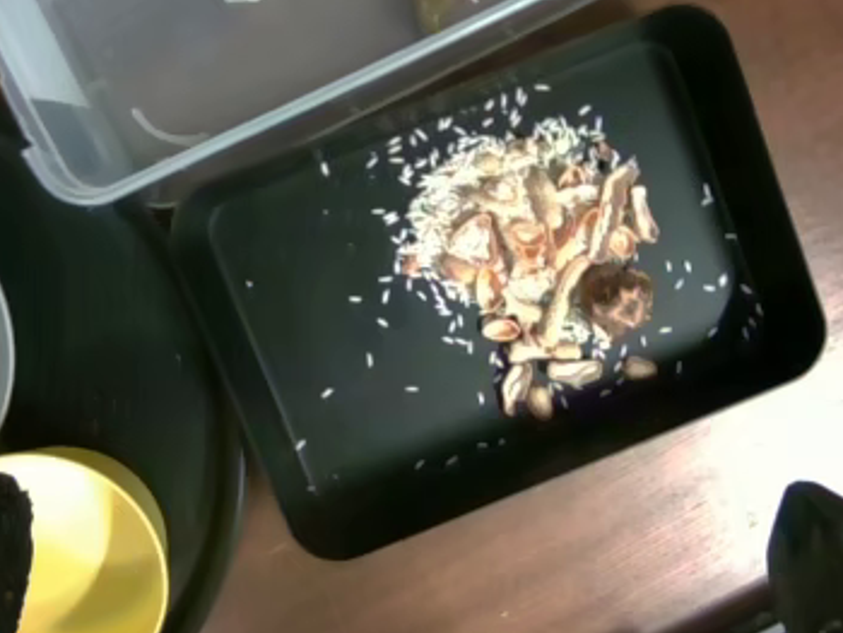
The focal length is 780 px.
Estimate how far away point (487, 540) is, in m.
0.406
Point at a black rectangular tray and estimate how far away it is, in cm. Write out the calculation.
Pixel: (393, 451)
Edge pixels: (231, 390), (772, 172)
Apparent size = sqrt((772 - 231)**2 + (390 - 172)**2) = 583 px
Actual size ~ 27.4 cm
Distance = focal length * actual size / apparent size = 780 * 27.4 / 583 = 36.7 cm
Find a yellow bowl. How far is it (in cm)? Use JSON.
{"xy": [95, 607], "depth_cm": 38.7}
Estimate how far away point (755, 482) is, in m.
0.411
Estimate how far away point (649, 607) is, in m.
0.412
